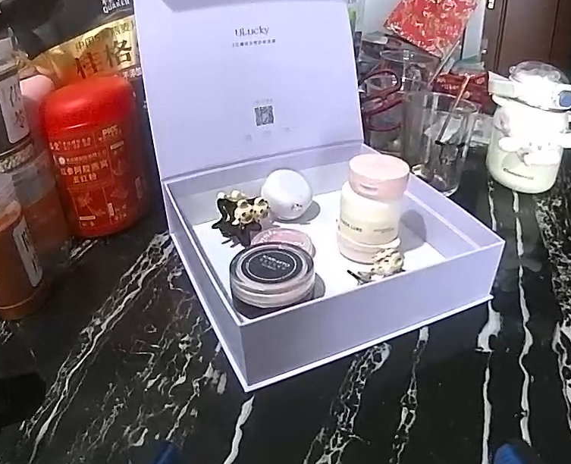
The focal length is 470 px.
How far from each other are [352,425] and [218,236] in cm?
24.5

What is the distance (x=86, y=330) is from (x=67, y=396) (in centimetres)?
6.9

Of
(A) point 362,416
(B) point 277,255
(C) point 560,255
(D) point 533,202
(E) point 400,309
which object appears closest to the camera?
(A) point 362,416

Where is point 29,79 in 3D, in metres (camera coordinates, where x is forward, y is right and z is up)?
(0.456, -0.292, 0.184)

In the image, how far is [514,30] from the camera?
11.182 ft

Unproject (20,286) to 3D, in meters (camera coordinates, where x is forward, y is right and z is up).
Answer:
(0.360, -0.233, -0.037)

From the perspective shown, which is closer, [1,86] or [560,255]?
[1,86]

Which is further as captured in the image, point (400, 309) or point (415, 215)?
point (415, 215)

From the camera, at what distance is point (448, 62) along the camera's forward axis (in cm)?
86.6

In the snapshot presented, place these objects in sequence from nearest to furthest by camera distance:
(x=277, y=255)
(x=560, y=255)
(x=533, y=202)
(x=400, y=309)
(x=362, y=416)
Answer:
(x=362, y=416)
(x=400, y=309)
(x=277, y=255)
(x=560, y=255)
(x=533, y=202)

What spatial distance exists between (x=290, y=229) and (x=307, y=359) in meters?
0.180

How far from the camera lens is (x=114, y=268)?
430mm

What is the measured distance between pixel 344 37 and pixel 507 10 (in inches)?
148.39

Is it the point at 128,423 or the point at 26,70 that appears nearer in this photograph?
the point at 128,423

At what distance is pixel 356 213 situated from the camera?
389 mm

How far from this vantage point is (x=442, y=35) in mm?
858

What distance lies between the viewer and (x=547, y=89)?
0.469 m

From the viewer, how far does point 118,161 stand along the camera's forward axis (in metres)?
0.444

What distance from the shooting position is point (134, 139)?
0.457m

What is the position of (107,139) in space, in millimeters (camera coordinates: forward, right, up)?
(426, -173, 94)

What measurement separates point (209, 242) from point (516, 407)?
31.1 cm

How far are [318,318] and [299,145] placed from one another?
0.244 m

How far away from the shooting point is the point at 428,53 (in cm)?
88.5
